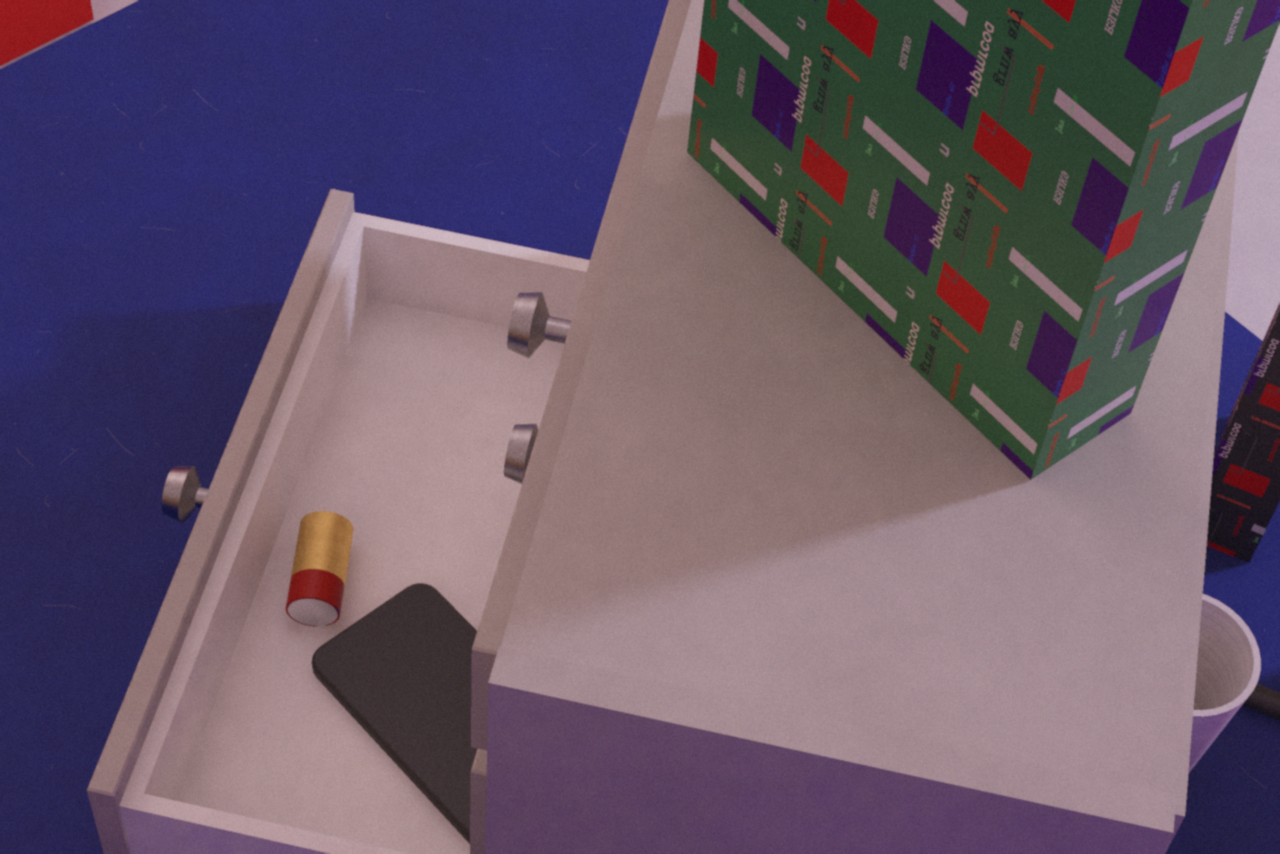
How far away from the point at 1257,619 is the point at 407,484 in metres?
0.433

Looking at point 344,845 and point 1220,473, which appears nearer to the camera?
point 344,845

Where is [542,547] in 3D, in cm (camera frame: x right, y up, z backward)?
(-3.5, -4.3, -82.9)

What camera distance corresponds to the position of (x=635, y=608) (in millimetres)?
816

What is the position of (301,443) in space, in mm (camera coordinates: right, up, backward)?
(-168, -8, -1154)

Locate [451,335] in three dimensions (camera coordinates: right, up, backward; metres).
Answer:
(-0.099, 0.048, -1.227)

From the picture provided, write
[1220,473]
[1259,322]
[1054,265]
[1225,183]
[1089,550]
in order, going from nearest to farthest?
1. [1054,265]
2. [1089,550]
3. [1225,183]
4. [1220,473]
5. [1259,322]

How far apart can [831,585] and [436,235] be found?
0.432 m

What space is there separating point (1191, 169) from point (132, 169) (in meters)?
0.723

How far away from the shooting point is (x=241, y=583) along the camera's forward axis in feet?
3.574

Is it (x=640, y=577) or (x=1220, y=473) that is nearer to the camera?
(x=640, y=577)

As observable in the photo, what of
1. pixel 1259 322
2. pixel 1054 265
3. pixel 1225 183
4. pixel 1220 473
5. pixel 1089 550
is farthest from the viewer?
pixel 1259 322

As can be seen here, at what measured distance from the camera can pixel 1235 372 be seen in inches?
49.92

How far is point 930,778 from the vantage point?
782mm

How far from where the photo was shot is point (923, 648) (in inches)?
32.01

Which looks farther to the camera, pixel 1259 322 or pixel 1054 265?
pixel 1259 322

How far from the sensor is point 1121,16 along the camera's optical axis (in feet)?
2.289

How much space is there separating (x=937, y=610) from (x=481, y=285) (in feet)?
1.481

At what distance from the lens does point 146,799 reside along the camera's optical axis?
991mm

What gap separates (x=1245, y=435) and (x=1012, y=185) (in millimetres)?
391

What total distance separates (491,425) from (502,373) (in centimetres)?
3.4

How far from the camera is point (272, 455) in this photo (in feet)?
3.617

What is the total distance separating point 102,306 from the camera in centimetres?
124.6
